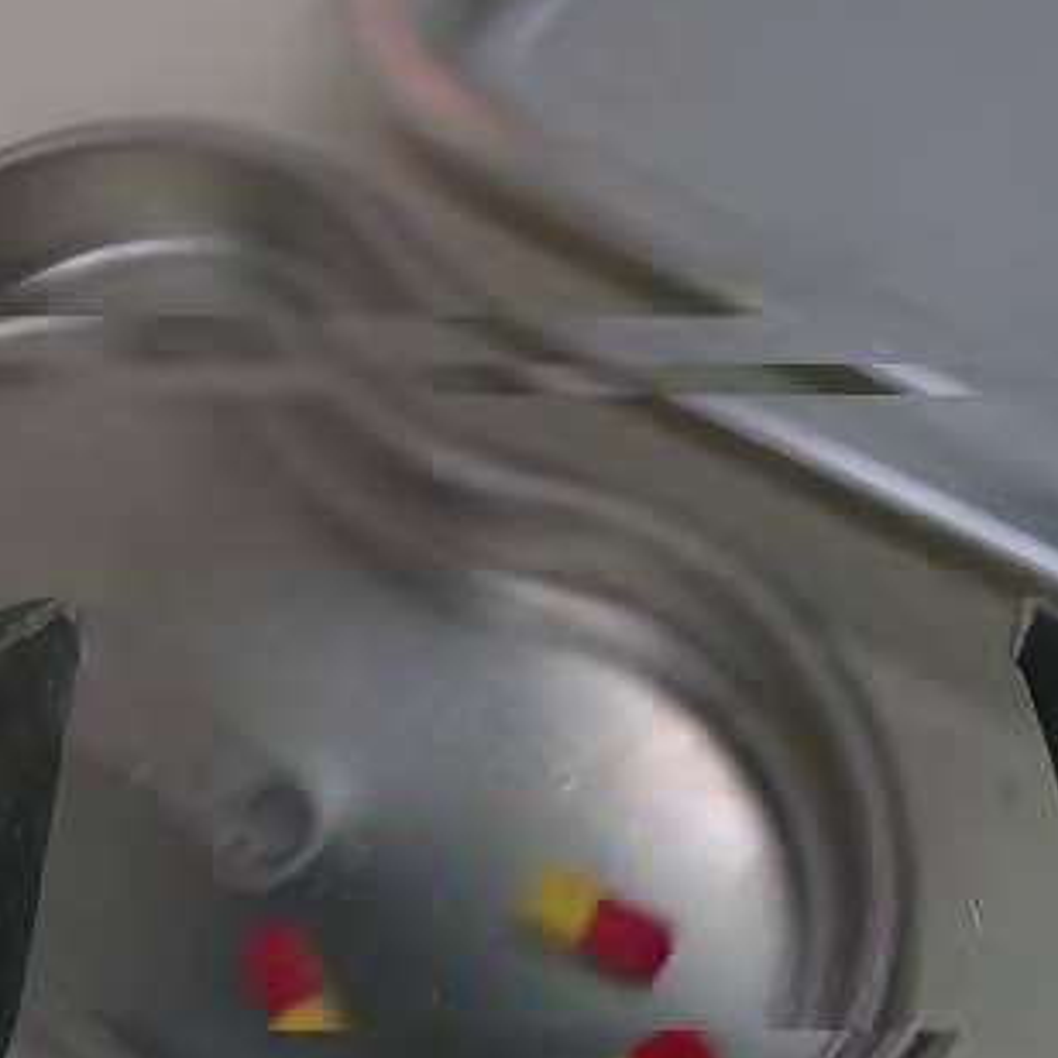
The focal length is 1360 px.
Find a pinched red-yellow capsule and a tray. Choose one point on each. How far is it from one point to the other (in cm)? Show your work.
Pinched red-yellow capsule: pixel (620, 936), depth: about 17.0 cm
Tray: pixel (1045, 139), depth: about 22.5 cm
Difference across the image: about 14.0 cm
Depth difference = 22.5 - 17.0 = 5.5 cm
Distance = sqrt(difference across the image^2 + depth difference^2) = sqrt(14.0^2 + 5.5^2) = 15.0 cm
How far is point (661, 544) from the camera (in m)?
0.192
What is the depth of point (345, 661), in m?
0.193
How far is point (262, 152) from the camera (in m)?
0.223
